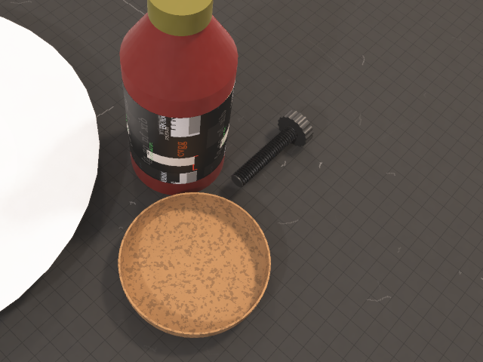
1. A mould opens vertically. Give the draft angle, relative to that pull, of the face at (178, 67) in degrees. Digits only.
31
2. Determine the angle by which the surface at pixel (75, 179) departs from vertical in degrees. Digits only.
66
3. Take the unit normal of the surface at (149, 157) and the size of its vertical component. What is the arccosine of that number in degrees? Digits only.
90
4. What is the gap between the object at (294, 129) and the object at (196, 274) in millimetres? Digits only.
15
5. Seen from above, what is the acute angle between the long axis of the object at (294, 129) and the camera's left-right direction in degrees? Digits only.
48
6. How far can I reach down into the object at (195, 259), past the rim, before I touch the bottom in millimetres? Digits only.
13
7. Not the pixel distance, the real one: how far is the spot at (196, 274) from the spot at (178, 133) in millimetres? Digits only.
85
